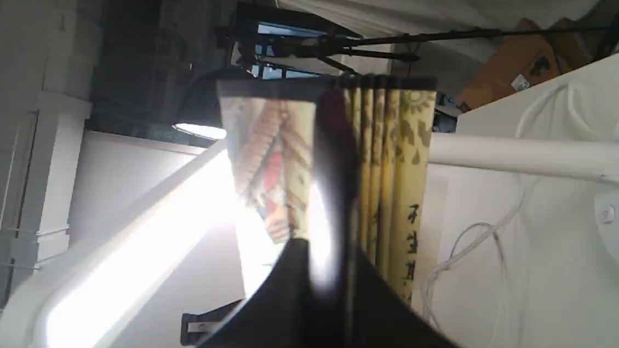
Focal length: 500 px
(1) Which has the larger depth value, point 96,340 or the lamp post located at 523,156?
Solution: the lamp post located at 523,156
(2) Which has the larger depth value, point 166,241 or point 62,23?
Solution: point 62,23
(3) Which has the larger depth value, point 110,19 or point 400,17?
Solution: point 110,19
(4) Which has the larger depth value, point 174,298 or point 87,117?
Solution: point 87,117
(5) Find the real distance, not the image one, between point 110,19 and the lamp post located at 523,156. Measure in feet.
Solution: 16.3 ft
